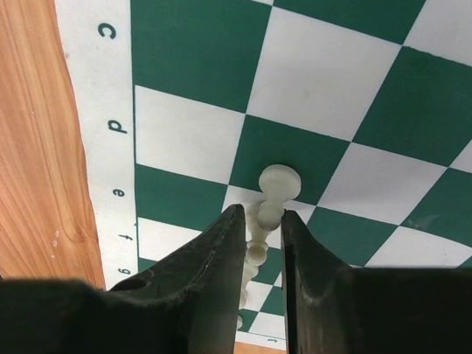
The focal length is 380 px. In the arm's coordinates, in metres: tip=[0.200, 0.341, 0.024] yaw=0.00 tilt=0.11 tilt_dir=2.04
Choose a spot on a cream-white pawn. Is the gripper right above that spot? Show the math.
Cream-white pawn: at (278, 177)
Spot straight below the gripper: (261, 214)
Error right in the image ≈ 0.006 m
Error up in the image ≈ 0.017 m
Image right, in the arm's axes = (cos(yaw), sin(yaw)) = (cos(0.00), sin(0.00)) = (1.000, 0.000)
Image up, in the arm's axes = (-sin(yaw), cos(yaw)) = (0.000, 1.000)
Move = error right × image right + error up × image up = 0.006 × (1.000, 0.000) + 0.017 × (0.000, 1.000) = (0.006, 0.017) m
Target = tip + move = (0.200, 0.341) + (0.006, 0.017) = (0.206, 0.358) m
Distance to move = √(0.006² + 0.017²) = 0.018 m
Lined up (within 0.02 m)? 0.018 < 0.02, so yes
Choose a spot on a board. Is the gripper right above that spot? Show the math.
Board: at (435, 81)
Spot straight below the gripper: (261, 214)
Error right in the image ≈ 0.053 m
Error up in the image ≈ 0.058 m
Image right, in the arm's axes = (cos(yaw), sin(yaw)) = (cos(0.00), sin(0.00)) = (1.000, 0.000)
Image up, in the arm's axes = (-sin(yaw), cos(yaw)) = (0.000, 1.000)
Move = error right × image right + error up × image up = 0.053 × (1.000, 0.000) + 0.058 × (0.000, 1.000) = (0.053, 0.058) m
Target = tip + move = (0.200, 0.341) + (0.053, 0.058) = (0.253, 0.399) m
Distance to move = √(0.053² + 0.058²) = 0.079 m
Lined up (within 0.02 m)? 0.079 ≥ 0.02, so no
